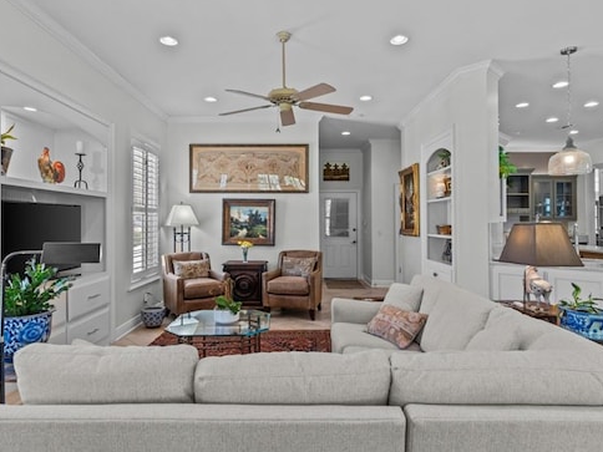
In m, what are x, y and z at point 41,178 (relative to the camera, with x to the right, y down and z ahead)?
(-2.34, -0.43, 3.39)

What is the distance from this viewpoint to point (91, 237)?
4.09 m

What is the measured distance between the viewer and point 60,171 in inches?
138

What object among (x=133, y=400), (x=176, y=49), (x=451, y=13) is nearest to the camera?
(x=133, y=400)

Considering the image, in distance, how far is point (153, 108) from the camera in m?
5.30

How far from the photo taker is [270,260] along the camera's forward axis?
6.03 metres

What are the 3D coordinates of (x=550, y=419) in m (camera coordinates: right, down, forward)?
(0.71, 0.55, 1.13)

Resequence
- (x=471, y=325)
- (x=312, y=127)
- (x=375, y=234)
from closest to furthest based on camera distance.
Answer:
(x=471, y=325)
(x=312, y=127)
(x=375, y=234)

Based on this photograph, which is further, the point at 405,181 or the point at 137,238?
the point at 405,181

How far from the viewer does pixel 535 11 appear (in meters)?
2.99

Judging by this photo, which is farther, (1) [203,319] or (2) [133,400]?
(1) [203,319]

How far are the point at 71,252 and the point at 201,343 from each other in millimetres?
2247

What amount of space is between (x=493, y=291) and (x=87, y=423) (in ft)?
12.7

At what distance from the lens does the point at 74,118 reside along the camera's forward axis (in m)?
3.53

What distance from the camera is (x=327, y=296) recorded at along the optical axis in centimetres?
669

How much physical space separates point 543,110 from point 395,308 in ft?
15.0

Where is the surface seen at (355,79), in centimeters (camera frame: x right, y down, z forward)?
(61, -167, 436)

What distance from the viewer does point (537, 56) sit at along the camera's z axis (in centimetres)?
381

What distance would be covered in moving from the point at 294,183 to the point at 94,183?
9.25 ft

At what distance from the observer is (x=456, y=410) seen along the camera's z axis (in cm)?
117

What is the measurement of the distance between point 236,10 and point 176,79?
1.69 metres

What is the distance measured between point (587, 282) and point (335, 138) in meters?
4.79

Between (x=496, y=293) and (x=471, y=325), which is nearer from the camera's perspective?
(x=471, y=325)
